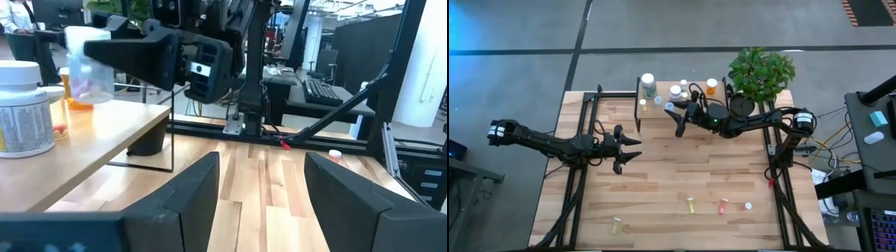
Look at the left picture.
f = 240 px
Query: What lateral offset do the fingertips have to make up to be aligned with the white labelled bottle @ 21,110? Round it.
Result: left: 22 centimeters
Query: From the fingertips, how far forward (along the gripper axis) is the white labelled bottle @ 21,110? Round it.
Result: 12 centimeters
